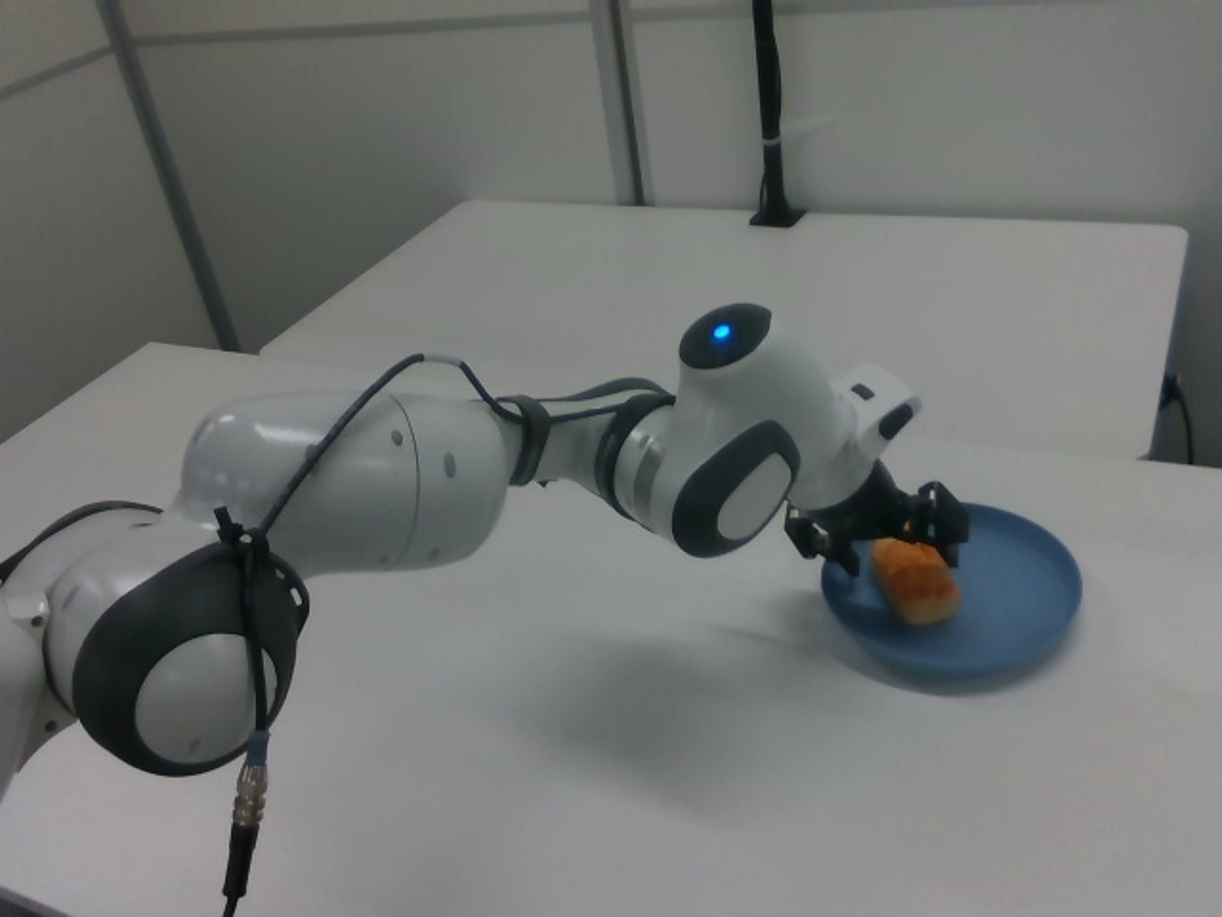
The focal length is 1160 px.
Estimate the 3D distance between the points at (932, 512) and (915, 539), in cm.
4.2
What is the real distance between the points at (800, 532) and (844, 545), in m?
0.04
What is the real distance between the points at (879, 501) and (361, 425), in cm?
45.5
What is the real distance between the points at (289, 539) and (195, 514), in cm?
5.1
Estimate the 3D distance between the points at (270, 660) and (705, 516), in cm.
33.3
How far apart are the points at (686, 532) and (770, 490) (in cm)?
6.7
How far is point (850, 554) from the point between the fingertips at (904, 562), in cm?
4.8
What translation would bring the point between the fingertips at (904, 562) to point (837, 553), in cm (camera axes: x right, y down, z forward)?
-6.3, -1.0, -1.5
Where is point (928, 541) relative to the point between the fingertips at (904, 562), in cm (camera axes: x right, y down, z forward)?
0.5, -2.3, -6.4
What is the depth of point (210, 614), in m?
0.56
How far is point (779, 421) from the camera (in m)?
0.82
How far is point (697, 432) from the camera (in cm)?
80.7
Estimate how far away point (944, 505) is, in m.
0.95
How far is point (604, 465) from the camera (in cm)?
86.8
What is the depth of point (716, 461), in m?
0.80
